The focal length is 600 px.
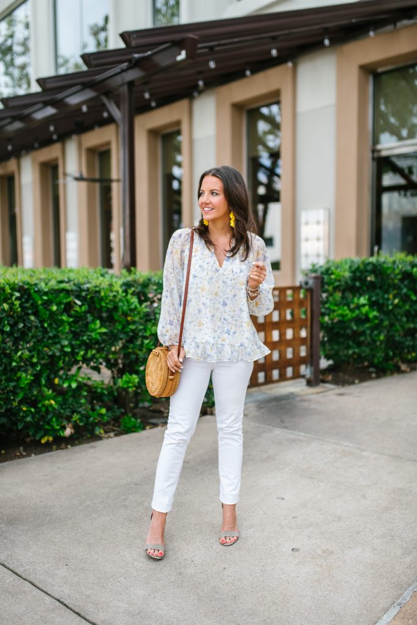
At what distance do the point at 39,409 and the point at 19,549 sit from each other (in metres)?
1.57

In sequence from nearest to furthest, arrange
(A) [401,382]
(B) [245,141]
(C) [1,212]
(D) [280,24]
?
(A) [401,382] < (D) [280,24] < (B) [245,141] < (C) [1,212]

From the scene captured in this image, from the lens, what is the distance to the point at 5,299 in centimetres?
429

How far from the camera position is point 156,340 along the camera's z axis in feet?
16.7

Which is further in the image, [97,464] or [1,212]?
[1,212]

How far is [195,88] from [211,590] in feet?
36.9

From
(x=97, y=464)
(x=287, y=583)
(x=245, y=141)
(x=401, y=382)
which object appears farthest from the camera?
(x=245, y=141)

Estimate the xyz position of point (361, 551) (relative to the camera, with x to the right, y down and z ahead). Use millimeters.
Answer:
(772, 1202, 3006)

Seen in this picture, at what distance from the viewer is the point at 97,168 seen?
660 inches

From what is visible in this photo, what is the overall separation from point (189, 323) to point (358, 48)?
8.36 metres

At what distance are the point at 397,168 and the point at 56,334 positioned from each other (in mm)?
7421

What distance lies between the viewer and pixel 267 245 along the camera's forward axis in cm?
1175

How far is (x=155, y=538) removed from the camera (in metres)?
2.98

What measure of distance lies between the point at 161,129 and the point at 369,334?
8976 mm

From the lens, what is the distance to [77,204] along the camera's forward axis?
16906 mm

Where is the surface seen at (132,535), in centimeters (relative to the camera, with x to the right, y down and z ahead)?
(-40, 119, 318)

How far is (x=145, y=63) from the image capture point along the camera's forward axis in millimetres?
8086

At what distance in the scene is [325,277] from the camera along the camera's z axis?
6.87 m

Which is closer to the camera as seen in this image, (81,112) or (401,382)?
(401,382)

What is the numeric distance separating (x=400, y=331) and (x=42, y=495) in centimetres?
497

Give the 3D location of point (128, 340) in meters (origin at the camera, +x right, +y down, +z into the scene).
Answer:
(-0.68, 0.23, 5.04)

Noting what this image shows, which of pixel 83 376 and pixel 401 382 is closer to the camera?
pixel 83 376

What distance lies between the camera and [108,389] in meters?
4.96
